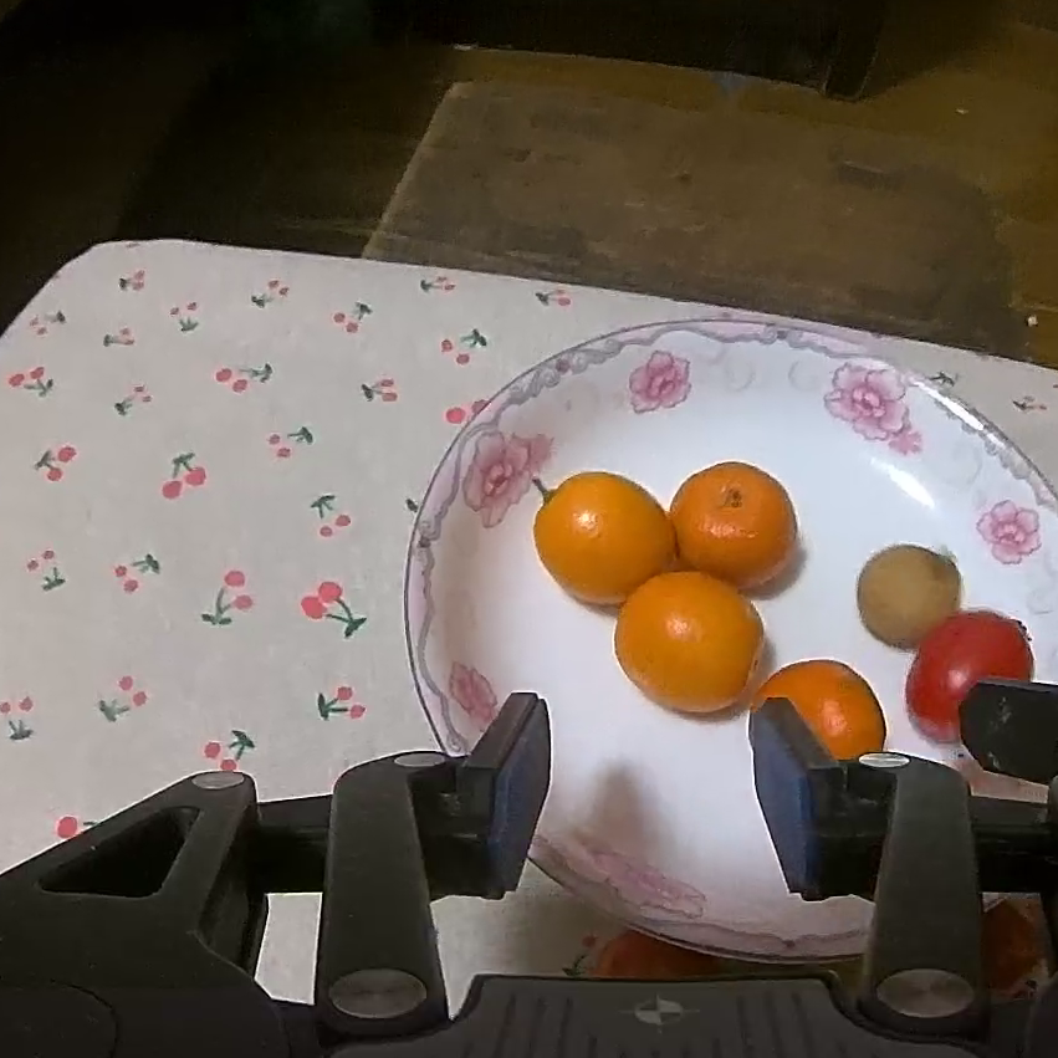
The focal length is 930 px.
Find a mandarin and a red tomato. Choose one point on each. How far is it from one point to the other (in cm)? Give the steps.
Mandarin: pixel (691, 633), depth ≈ 21.7 cm
Red tomato: pixel (974, 644), depth ≈ 20.1 cm
Difference in the image plane ≈ 6.4 cm
Depth difference = 21.7 - 20.1 = 1.6 cm
Total distance = √(difference in the image plane² + depth difference²) = √(6.4² + 1.6²) = 6.6 cm
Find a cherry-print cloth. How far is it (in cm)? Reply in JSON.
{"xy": [132, 571], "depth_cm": 23.6}
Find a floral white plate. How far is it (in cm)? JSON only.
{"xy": [649, 824], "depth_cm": 21.2}
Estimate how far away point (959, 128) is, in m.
0.976
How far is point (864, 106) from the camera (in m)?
0.963
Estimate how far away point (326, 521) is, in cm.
25.8
